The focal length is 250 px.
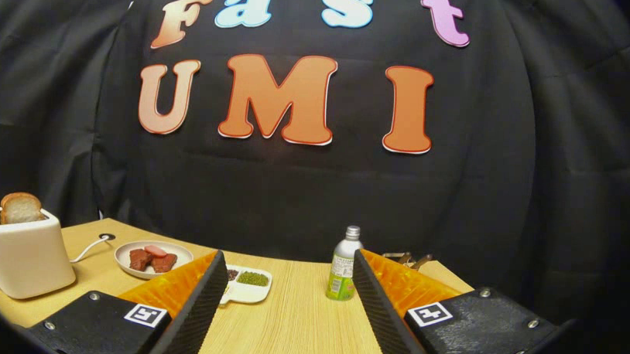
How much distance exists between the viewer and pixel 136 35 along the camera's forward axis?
2.593 feet

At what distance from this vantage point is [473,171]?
2.379 ft

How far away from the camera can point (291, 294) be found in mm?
483

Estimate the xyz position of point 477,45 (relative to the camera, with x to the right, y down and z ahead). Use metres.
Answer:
(0.617, -0.521, 0.671)

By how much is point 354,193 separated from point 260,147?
0.332m

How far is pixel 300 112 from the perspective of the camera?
75.0 centimetres

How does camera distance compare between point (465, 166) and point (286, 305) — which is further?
point (465, 166)

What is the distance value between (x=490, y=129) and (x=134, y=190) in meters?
1.403

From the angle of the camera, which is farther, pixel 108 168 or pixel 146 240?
pixel 108 168

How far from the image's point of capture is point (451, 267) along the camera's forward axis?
0.759 metres

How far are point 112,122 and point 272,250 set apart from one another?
3.076 ft

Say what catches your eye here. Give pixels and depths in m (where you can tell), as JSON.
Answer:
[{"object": "table socket", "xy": [104, 238], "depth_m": 0.484}, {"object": "bottle", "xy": [344, 264], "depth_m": 0.452}, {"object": "cream toaster", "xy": [22, 253]}, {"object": "small white divided dish", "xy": [248, 284], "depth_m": 0.482}]

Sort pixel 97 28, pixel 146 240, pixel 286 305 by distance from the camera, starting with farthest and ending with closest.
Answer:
pixel 97 28, pixel 146 240, pixel 286 305

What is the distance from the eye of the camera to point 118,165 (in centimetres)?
87.3

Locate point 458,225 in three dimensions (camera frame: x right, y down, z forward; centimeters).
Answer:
(48.3, 19.8, 74.8)

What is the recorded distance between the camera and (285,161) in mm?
771

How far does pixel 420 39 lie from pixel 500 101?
1.253ft

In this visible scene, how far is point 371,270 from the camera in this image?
0.122 metres
